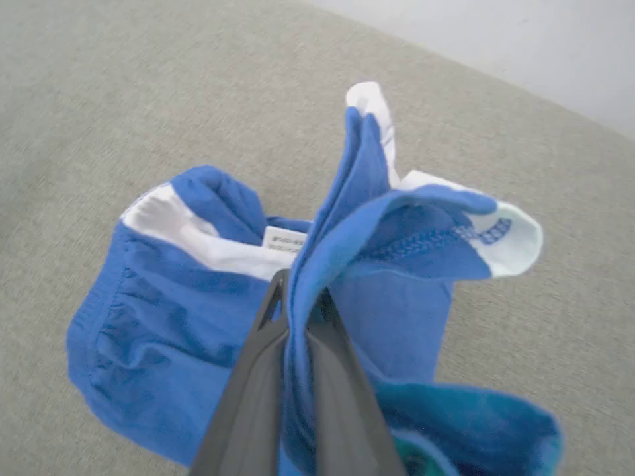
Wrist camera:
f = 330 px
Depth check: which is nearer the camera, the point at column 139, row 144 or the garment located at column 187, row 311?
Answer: The garment located at column 187, row 311 is closer to the camera.
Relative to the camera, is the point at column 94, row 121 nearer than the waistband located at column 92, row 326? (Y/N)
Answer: N
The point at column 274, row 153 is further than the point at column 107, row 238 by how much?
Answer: 37 mm, approximately.
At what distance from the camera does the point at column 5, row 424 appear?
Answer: Its depth is about 172 mm.
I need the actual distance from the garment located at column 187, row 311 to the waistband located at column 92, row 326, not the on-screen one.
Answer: roughly 46 mm
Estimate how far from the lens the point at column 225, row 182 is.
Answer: It's about 167 mm away.
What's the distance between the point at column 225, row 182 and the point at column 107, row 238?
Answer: It's about 99 mm.
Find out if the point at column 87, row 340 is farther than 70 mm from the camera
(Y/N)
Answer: Y
